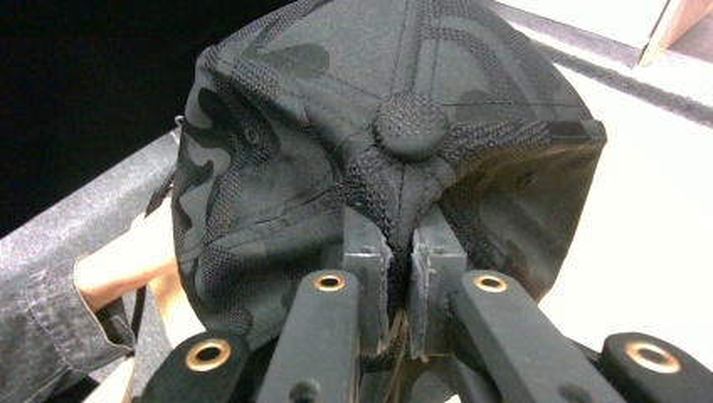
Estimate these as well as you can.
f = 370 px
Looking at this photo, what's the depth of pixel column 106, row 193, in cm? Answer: ~145 centimetres
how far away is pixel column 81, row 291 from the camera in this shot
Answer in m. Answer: ~0.32 metres
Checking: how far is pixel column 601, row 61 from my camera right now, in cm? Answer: ~133 centimetres
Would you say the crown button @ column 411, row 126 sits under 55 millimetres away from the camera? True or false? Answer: false
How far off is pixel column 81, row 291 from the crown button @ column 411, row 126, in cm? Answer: ~35 centimetres
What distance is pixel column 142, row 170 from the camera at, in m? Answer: ~1.50 metres
